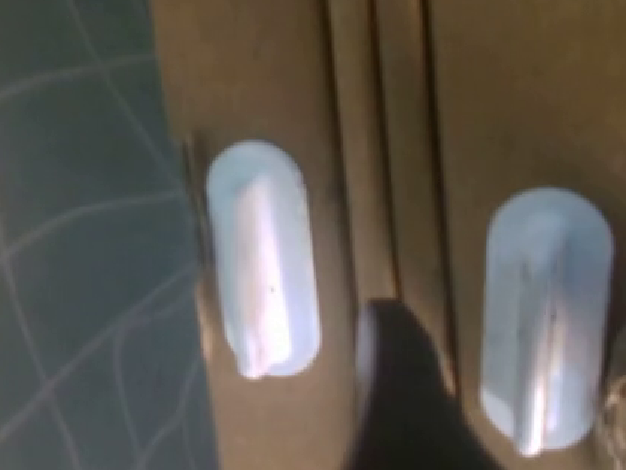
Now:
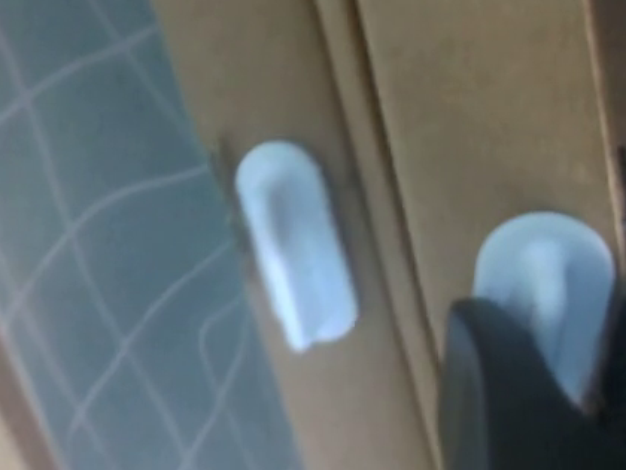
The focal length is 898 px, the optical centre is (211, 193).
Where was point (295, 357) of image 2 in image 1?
[242, 389]
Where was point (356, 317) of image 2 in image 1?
[318, 349]
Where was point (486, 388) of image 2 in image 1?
on the gripper
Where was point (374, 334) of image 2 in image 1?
[340, 369]
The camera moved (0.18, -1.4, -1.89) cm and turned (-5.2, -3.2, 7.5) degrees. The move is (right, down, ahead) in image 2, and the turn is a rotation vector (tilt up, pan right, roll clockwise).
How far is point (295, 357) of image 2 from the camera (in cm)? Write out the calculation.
Match in image 1: (242, 389)
Lens distortion: small
Without the rotation = (242, 389) rotated by (5.2, 3.2, -7.5) degrees = (311, 297)
Shift in y = 297 - 357 = -60 px
Pixels from centre = 297 - 193 = 104 px
Depth = (focal length * move down - pixels from centre * move ahead) / shift = (898 * (-1.4) - 104 * (-1.89)) / (-60) = (-1257.2 - (-196.56)) / (-60) = -1060.64 / (-60) = 17.7 cm
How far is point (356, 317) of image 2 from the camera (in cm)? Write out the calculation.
Match in image 1: (318, 349)
Lens distortion: small
Without the rotation = (318, 349) rotated by (5.2, 3.2, -7.5) degrees = (382, 249)
Shift in y = 249 - 317 = -68 px
Pixels from centre = 249 - 193 = 56 px
Depth = (focal length * move down - pixels from centre * move ahead) / shift = (898 * (-1.4) - 56 * (-1.89)) / (-68) = (-1257.2 - (-105.84)) / (-68) = -1151.36 / (-68) = 16.9 cm
